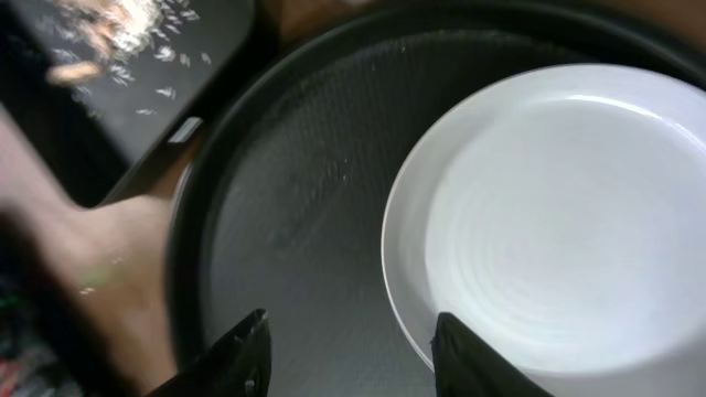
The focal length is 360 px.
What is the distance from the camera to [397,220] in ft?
0.705

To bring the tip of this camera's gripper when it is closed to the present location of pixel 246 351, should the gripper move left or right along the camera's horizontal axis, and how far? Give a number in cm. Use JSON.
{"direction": "left", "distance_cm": 2.1}

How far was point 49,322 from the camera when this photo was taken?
11.39 inches

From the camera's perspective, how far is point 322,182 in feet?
0.764

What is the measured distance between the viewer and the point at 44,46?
0.284m

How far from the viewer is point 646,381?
0.179m

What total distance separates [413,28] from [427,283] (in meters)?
0.151

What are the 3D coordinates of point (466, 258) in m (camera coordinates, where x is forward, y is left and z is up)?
(0.211, -0.069, -0.036)

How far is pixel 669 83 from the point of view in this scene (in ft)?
0.554

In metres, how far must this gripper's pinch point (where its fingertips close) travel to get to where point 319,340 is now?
0.159

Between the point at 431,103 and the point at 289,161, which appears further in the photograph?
the point at 289,161

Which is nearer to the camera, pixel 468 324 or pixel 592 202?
pixel 592 202

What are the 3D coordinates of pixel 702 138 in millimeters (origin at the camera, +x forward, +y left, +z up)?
(171, -170, 28)

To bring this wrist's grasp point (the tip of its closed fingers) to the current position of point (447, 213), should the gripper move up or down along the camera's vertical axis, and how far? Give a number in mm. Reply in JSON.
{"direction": "up", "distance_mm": 25}

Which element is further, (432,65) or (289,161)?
(289,161)

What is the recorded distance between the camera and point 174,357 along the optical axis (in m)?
0.249

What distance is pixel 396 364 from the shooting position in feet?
0.744

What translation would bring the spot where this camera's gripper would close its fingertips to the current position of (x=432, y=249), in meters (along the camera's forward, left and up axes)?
(0.120, -0.050, 0.003)

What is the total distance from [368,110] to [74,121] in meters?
0.235

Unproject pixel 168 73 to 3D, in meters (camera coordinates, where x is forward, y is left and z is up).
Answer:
(0.257, 0.131, 0.090)

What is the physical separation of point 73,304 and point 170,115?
0.616ft

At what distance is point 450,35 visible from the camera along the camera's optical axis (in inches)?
8.12

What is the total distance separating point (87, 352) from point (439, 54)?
0.354 meters

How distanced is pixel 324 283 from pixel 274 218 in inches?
2.18

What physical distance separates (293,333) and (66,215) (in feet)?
0.721
